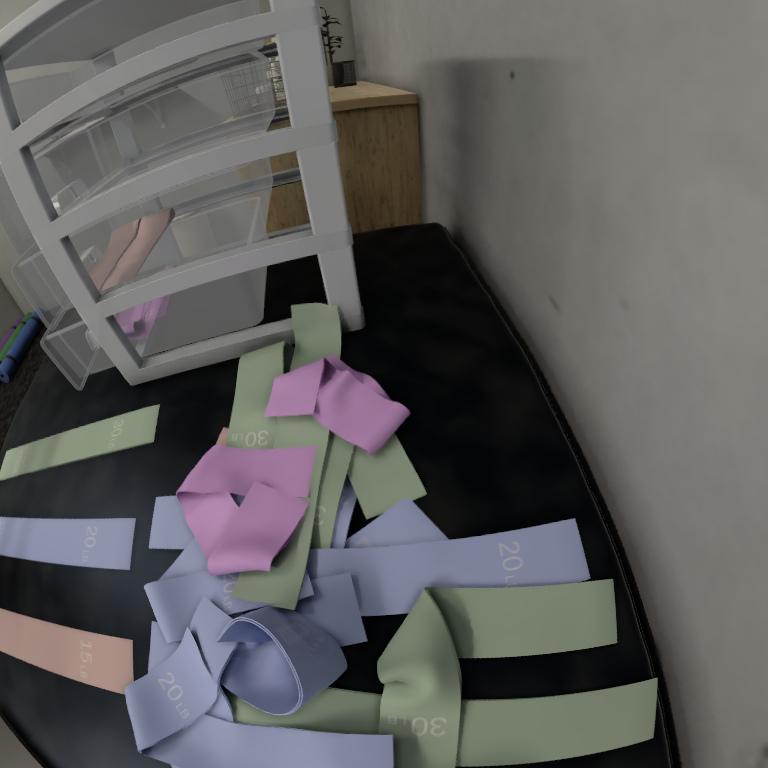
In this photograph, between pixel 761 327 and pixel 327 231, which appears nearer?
pixel 761 327

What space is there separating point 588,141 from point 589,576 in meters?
0.319

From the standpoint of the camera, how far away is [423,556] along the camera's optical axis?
23.5 cm

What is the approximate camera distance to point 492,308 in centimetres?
40.9

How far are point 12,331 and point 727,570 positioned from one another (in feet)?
10.531

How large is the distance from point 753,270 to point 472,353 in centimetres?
27.4

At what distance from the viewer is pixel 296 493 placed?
0.261 m

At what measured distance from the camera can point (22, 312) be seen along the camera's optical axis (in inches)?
70.03

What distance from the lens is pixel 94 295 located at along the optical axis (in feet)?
0.923

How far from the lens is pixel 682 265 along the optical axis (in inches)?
6.02

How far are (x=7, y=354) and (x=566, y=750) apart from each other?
277.9 cm

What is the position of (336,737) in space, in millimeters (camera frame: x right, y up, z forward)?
(-29, -213, 145)

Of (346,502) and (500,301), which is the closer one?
(346,502)

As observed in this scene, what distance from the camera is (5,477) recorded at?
29.0 cm

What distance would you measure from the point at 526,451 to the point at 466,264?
0.295 meters

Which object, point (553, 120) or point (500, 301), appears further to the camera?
point (500, 301)

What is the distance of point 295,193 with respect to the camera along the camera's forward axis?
69.5cm

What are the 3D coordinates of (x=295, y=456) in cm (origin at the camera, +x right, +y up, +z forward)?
(-7.3, -5.9, 29.0)

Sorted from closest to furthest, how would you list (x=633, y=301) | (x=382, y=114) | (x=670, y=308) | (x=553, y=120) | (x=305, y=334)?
(x=670, y=308)
(x=633, y=301)
(x=553, y=120)
(x=305, y=334)
(x=382, y=114)

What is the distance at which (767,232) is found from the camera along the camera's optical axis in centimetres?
8.9

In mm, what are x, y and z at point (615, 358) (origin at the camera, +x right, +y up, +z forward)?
(177, 19, 240)

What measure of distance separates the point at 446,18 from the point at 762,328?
54.2cm

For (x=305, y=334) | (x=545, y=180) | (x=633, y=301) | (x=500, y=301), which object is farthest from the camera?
(x=500, y=301)
